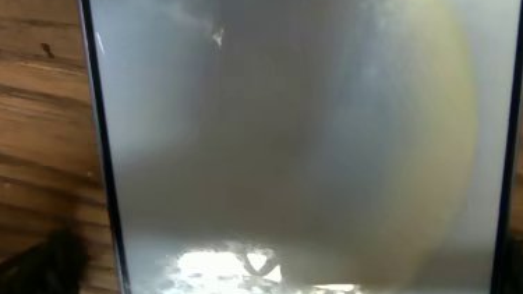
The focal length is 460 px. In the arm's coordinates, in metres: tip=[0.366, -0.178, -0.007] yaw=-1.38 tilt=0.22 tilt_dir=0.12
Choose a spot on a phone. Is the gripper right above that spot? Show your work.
Phone: at (303, 63)
Where the gripper would land: (285, 265)
Error right in the picture: about 0.003 m
Error up in the picture: about 0.043 m
Picture right, in the arm's axes = (cos(yaw), sin(yaw)) = (cos(-1.38), sin(-1.38)) = (0.190, -0.982)
Picture up, in the arm's axes = (-sin(yaw), cos(yaw)) = (0.982, 0.190)
Move = error right * picture right + error up * picture up = 0.003 * (0.190, -0.982) + 0.043 * (0.982, 0.190) = (0.043, 0.005) m
New position = tip + move = (0.366, -0.178) + (0.043, 0.005) = (0.409, -0.173) m
Distance to move = sqrt(0.043^2 + 0.005^2) = 0.043 m
Lined up (within 0.02 m)? 0.043 >= 0.02, so no
